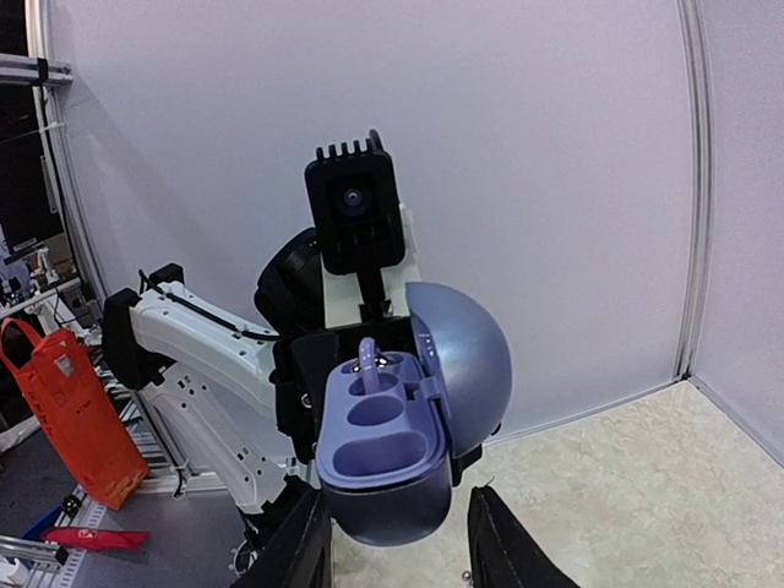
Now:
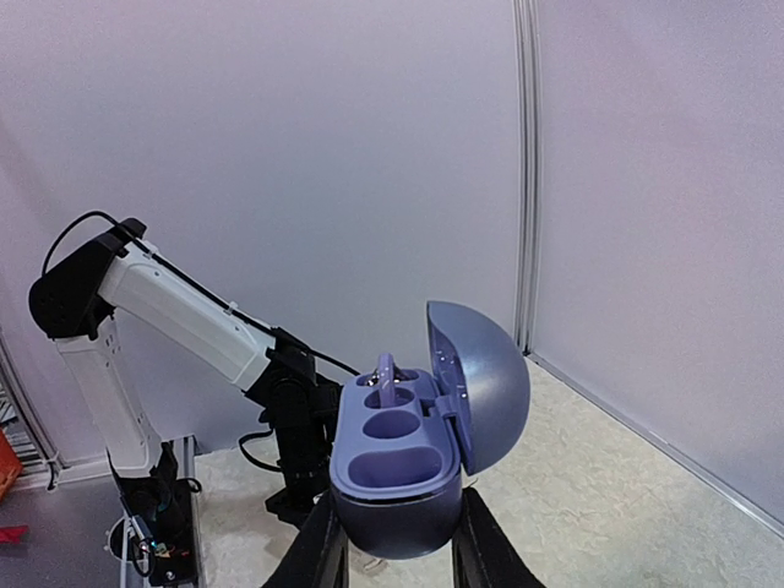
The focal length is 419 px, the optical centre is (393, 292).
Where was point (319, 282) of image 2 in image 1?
[482, 299]
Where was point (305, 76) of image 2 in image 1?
[461, 70]
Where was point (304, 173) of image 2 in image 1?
[467, 179]
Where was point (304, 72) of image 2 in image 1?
[460, 65]
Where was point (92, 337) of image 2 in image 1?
moved
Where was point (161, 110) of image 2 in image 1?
[299, 112]
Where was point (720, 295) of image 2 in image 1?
out of view
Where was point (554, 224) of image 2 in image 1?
[728, 237]
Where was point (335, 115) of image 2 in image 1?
[498, 114]
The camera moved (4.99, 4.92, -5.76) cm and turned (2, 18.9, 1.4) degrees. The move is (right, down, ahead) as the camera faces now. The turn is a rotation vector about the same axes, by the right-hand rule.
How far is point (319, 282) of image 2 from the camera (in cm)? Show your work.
In image 1: (482, 299)
Lens distortion: small
Corrected for the turn = (482, 299) rotated by (-2, -18.9, -1.4) degrees = (343, 313)
Disparity in y = 313 - 282 = 31 px
Pixels from centre = 313 - 292 = 21 px
Depth = (focal length * move down - pixels from centre * move ahead) / disparity = (419 * 4.92 - 21 * (-5.76)) / 31 = (2061.48 - (-120.96)) / 31 = 2182.44 / 31 = 70.4 cm
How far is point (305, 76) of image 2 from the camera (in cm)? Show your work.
In image 1: (461, 70)
Lens distortion: too large to triangulate
Estimated depth ≈ 57.3 cm
